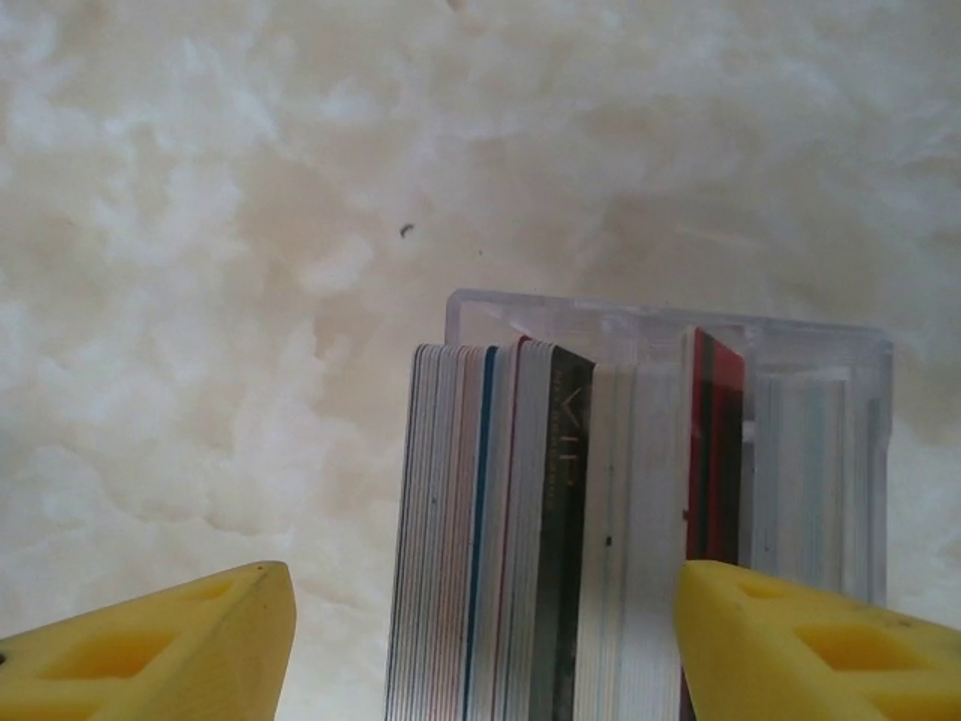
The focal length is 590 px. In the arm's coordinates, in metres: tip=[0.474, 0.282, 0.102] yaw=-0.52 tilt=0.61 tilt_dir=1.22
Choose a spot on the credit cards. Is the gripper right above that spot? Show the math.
Credit cards: at (706, 451)
Spot straight below the gripper: (489, 579)
Error right in the picture: about 0.041 m
Error up in the picture: about 0.022 m
Picture right, in the arm's axes = (cos(yaw), sin(yaw)) = (cos(-0.52), sin(-0.52)) = (0.868, -0.497)
Picture up, in the arm's axes = (-sin(yaw), cos(yaw)) = (0.497, 0.868)
Move = error right * picture right + error up * picture up = 0.041 * (0.868, -0.497) + 0.022 * (0.497, 0.868) = (0.047, -0.001) m
New position = tip + move = (0.474, 0.282) + (0.047, -0.001) = (0.521, 0.281) m
Distance to move = sqrt(0.047^2 + (-0.001)^2) = 0.047 m
Lined up (within 0.02 m)? 0.047 >= 0.02, so no
